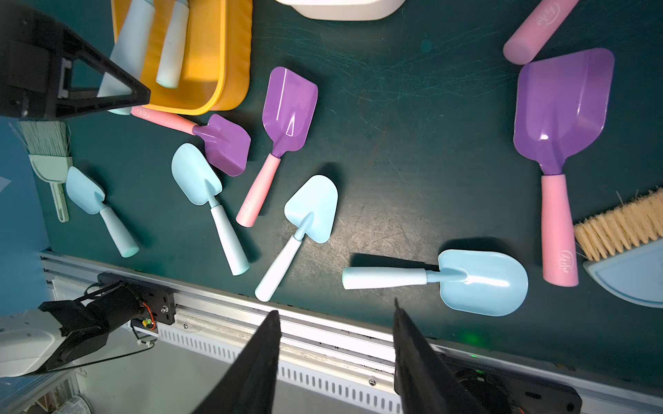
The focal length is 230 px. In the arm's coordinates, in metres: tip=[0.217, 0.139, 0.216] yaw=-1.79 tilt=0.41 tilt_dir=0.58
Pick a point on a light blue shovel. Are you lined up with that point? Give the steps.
Light blue shovel: at (482, 279)
Spot straight below the gripper: (382, 210)
Offset right in the picture ≈ 0.114 m
Offset up in the picture ≈ -0.065 m
Picture right, in the arm's axes = (cos(yaw), sin(yaw)) = (cos(-1.79), sin(-1.79)) = (-0.217, -0.976)
Picture up, in the arm's axes = (-sin(yaw), cos(yaw)) = (0.976, -0.217)
Move = offset right * picture right + offset up * picture up = 0.114 * (-0.217, -0.976) + (-0.065) * (0.976, -0.217) = (-0.088, -0.097) m
New position = tip + move = (0.217, 0.139) + (-0.088, -0.097) = (0.129, 0.042) m
Length of the move = sqrt((-0.088)^2 + (-0.097)^2) = 0.131 m
Lined up (within 0.02 m)? 0.131 >= 0.02, so no
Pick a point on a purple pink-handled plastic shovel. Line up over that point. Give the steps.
Purple pink-handled plastic shovel: at (291, 99)
Spot straight below the gripper: (382, 210)
Offset right in the picture ≈ -0.115 m
Offset up in the picture ≈ 0.125 m
Picture right, in the arm's axes = (cos(yaw), sin(yaw)) = (cos(-1.79), sin(-1.79)) = (-0.217, -0.976)
Picture up, in the arm's axes = (-sin(yaw), cos(yaw)) = (0.976, -0.217)
Move = offset right * picture right + offset up * picture up = -0.115 * (-0.217, -0.976) + 0.125 * (0.976, -0.217) = (0.147, 0.085) m
New position = tip + move = (0.217, 0.139) + (0.147, 0.085) = (0.364, 0.224) m
Length of the move = sqrt(0.147^2 + 0.085^2) = 0.170 m
Lined up before the move (within 0.02 m)? 0.170 >= 0.02, so no
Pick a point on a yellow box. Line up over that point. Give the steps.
Yellow box: at (201, 78)
Spot straight below the gripper: (382, 210)
Offset right in the picture ≈ -0.260 m
Offset up in the picture ≈ 0.160 m
Picture right, in the arm's axes = (cos(yaw), sin(yaw)) = (cos(-1.79), sin(-1.79)) = (-0.217, -0.976)
Picture up, in the arm's axes = (-sin(yaw), cos(yaw)) = (0.976, -0.217)
Move = offset right * picture right + offset up * picture up = -0.260 * (-0.217, -0.976) + 0.160 * (0.976, -0.217) = (0.213, 0.219) m
New position = tip + move = (0.217, 0.139) + (0.213, 0.219) = (0.430, 0.358) m
Length of the move = sqrt(0.213^2 + 0.219^2) = 0.305 m
Lined up before the move (within 0.02 m)? 0.305 >= 0.02, so no
